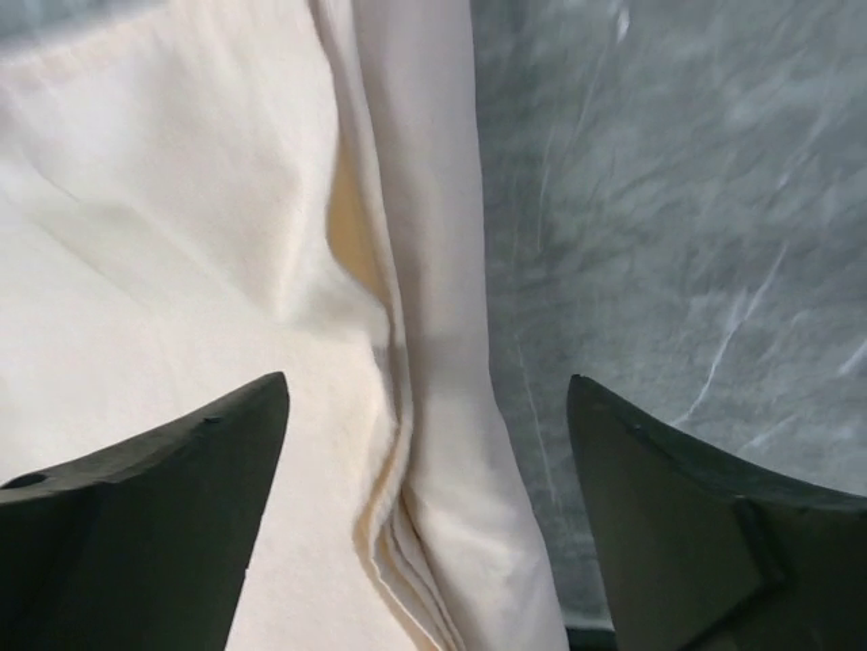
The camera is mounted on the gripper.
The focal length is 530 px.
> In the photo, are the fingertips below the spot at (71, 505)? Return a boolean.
false
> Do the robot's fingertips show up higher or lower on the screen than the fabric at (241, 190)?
lower
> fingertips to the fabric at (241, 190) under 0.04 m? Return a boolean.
false
